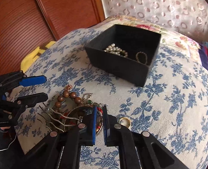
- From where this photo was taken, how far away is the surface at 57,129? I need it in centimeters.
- 14.0 cm.
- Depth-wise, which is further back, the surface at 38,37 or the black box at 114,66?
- The surface at 38,37.
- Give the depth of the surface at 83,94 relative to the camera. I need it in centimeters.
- 17.3 cm.
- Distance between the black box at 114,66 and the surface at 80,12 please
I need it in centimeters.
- 110.3 cm.
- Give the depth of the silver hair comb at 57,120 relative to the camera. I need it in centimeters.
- 14.4 cm.
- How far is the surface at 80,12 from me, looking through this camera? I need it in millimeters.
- 815 mm.
